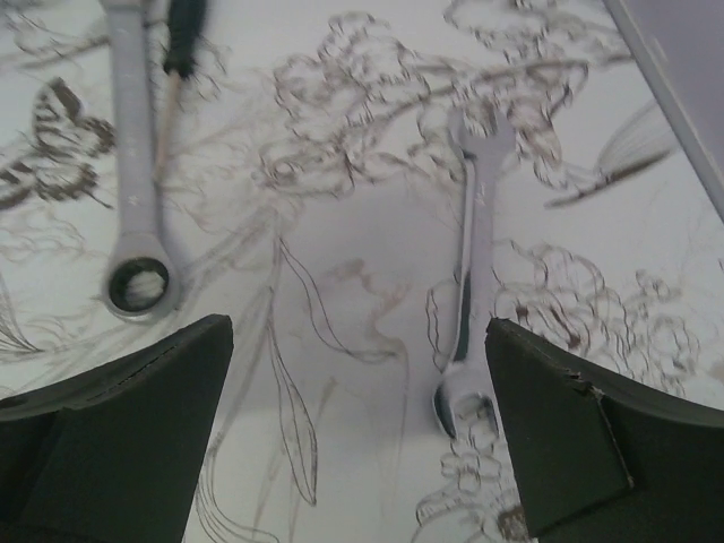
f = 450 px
Distance of the spot at x=647, y=373 from the lens (inches)? Number only.
Answer:
8.6
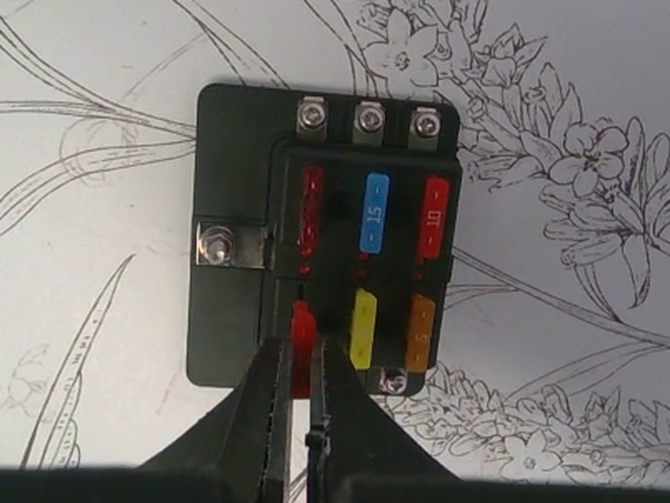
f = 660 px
Distance of the spot at x=439, y=288 from the lens (inches)? Number only.
Answer:
6.8
